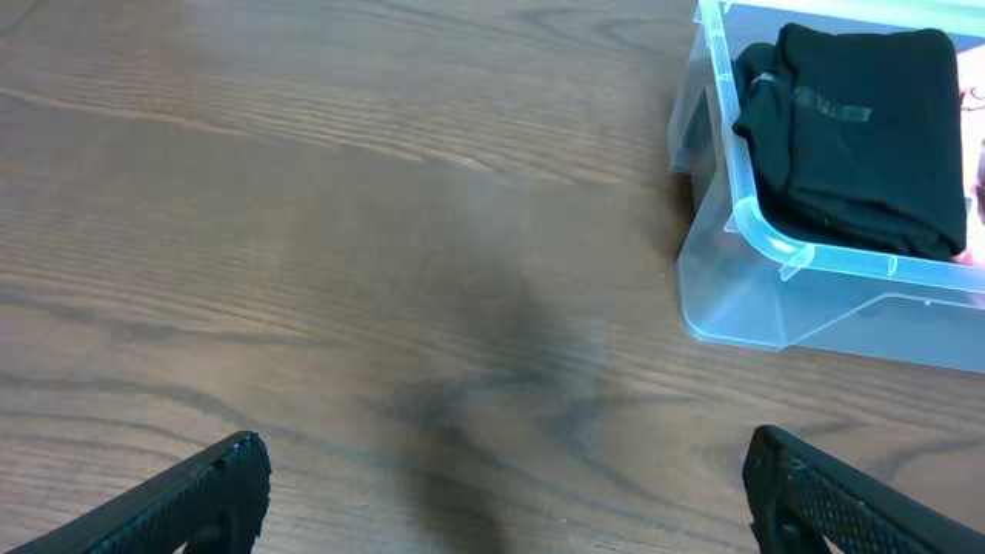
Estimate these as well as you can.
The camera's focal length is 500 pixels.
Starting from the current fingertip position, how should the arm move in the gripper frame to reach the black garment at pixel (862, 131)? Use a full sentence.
Your fingertips get to the black garment at pixel (862, 131) if you move the hand 8.5 inches to the right, 0.8 inches up and 9.0 inches forward.
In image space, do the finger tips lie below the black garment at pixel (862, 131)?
Yes.
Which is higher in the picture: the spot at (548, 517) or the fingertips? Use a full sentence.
In the picture, the fingertips appear higher than the spot at (548, 517).
